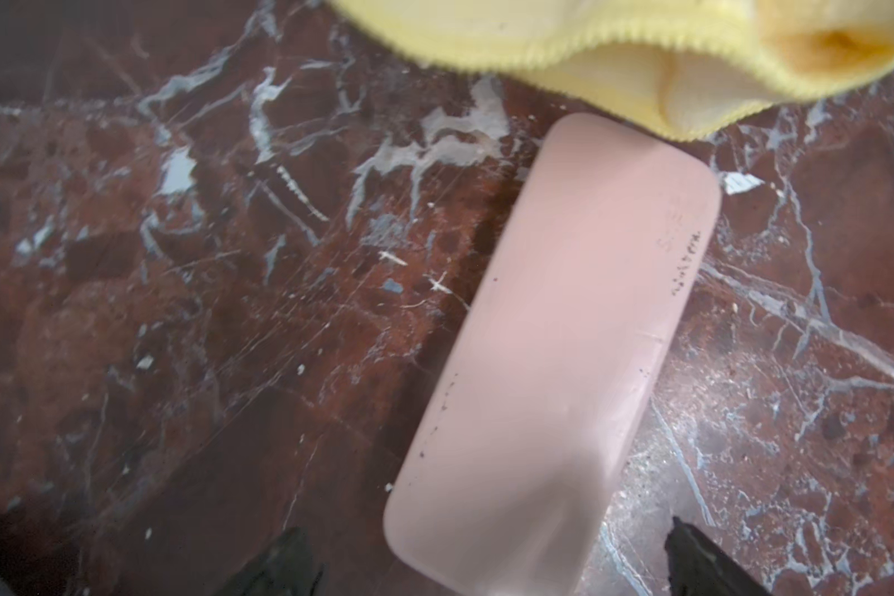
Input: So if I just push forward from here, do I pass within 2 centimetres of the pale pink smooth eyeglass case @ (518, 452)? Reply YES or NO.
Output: YES
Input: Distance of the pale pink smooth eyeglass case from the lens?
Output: 12.6 centimetres
